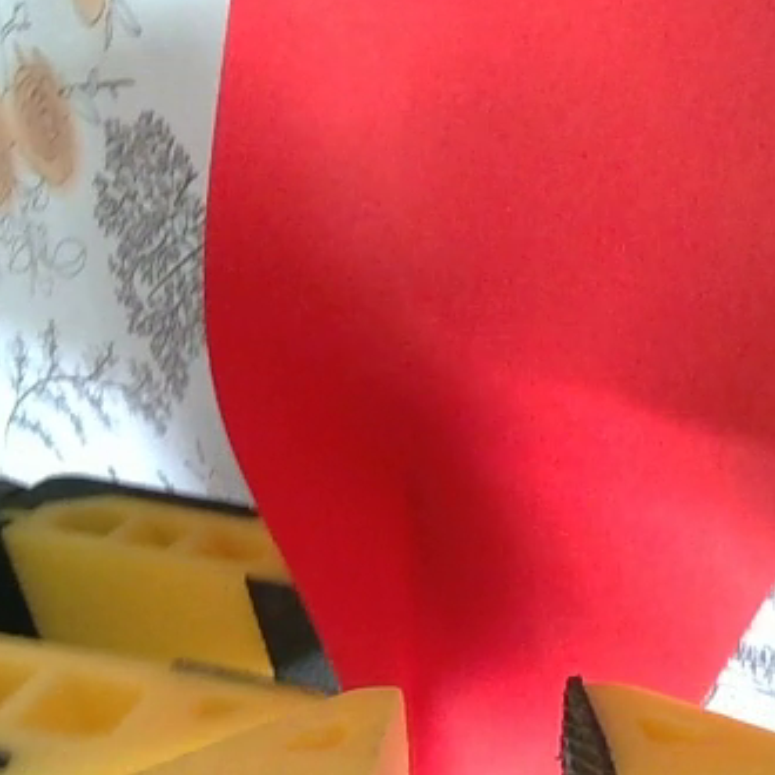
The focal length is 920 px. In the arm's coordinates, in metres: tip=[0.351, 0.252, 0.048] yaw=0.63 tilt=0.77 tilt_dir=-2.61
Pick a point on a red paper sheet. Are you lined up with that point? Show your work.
Red paper sheet: at (628, 123)
Where the gripper would land if lowered vertically: (684, 575)
Gap right in the image ≈ -0.010 m
Gap up in the image ≈ 0.056 m
Image right, in the arm's axes = (cos(yaw), sin(yaw)) = (cos(0.63), sin(0.63)) = (0.808, 0.589)
Image up, in the arm's axes = (-sin(yaw), cos(yaw)) = (-0.589, 0.808)
Move = gap right × image right + gap up × image up = -0.010 × (0.808, 0.589) + 0.056 × (-0.589, 0.808) = (-0.041, 0.039) m
Target = tip + move = (0.351, 0.252) + (-0.041, 0.039) = (0.310, 0.291) m
Distance to move = √((-0.041)² + 0.039²) = 0.057 m
Lined up (within 0.02 m)? 0.057 ≥ 0.02, so no
